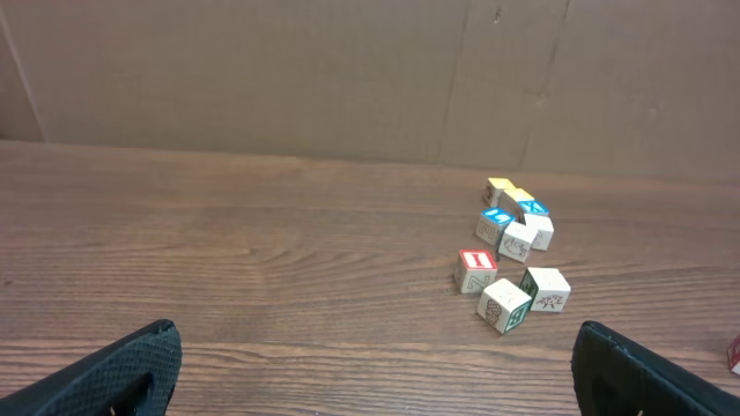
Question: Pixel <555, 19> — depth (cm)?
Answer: 53.0 cm

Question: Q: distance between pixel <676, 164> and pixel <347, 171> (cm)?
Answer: 58.1 cm

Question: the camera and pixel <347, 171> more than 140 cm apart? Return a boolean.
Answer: false

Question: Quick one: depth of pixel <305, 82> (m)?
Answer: 0.560 m

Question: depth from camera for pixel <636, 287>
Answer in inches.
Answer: 15.5 in

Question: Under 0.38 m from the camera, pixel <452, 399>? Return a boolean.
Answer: true

